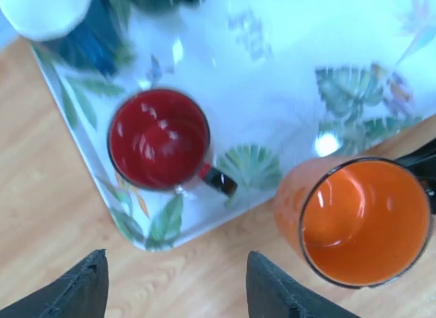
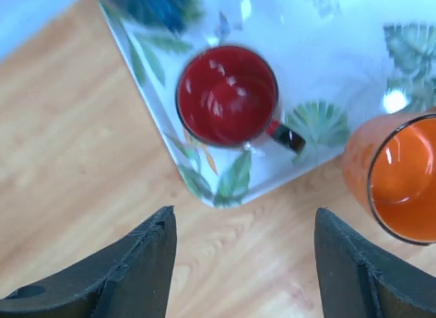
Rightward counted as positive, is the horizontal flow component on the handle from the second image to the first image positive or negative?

negative

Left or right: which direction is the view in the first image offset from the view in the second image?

right

